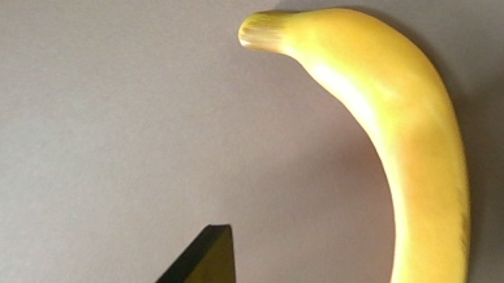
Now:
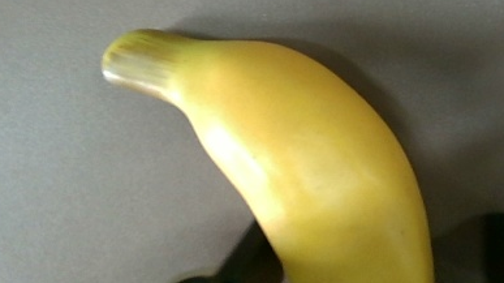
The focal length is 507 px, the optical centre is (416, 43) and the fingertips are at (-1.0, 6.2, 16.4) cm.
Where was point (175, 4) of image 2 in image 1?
out of view
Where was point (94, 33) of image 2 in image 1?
[222, 19]
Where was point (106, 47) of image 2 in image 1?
[239, 25]
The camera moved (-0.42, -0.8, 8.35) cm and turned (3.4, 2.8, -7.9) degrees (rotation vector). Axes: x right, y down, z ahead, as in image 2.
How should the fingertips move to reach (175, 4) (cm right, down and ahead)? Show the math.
In image 1: out of view, so can't triangulate
Depth ≈ 14.5 cm
Right of the camera = (x - centre x) * depth / focal length = (175 - 416) * 14.5 / 507 = -6.9 cm
Down from the camera = (y - centre y) * depth / focal length = (4 - 43) * 14.5 / 507 = -1.1 cm
Offset = (right, down, depth) - fingertips = (-6.9, -1.1, 14.5) - (-1.0, 6.2, 16.4) = (-5.9, -7.3, -1.9) cm
Is that point where the fingertips would close? no
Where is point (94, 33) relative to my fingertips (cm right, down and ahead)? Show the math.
In image 1: (222, 19)
Lens distortion: small
Corrected for the turn = (222, 19) rotated by (-3.4, -2.8, 7.9) degrees = (197, 20)
Disparity in x = 197 - 94 = 103 px
Pixels from centre = 197 - 416 = -219 px
Depth = (focal length * move right - pixels from centre * move ahead) / disparity = (507 * (-0.42) - (-219) * 8.35) / 103 = (-212.94 - (-1828.65)) / 103 = 1615.71 / 103 = 15.7 cm
Right of the camera = (x - centre x) * depth / focal length = (94 - 416) * 15.7 / 507 = -10.0 cm
Down from the camera = (y - centre y) * depth / focal length = (33 - 43) * 15.7 / 507 = -0.3 cm
Offset = (right, down, depth) - fingertips = (-10.0, -0.3, 15.7) - (-1.0, 6.2, 16.4) = (-9.0, -6.5, -0.7) cm
Is that point where the fingertips would close? no
